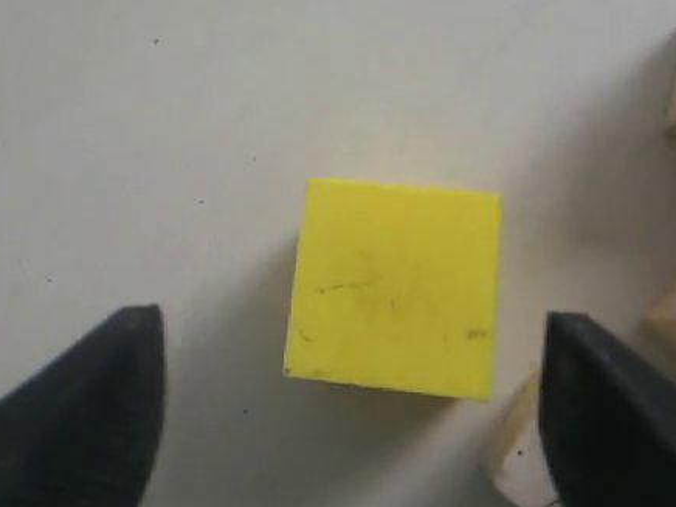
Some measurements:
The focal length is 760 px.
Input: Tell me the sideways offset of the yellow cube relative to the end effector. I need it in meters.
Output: 0.011 metres to the right
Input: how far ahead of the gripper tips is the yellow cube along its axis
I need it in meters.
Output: 0.095 metres
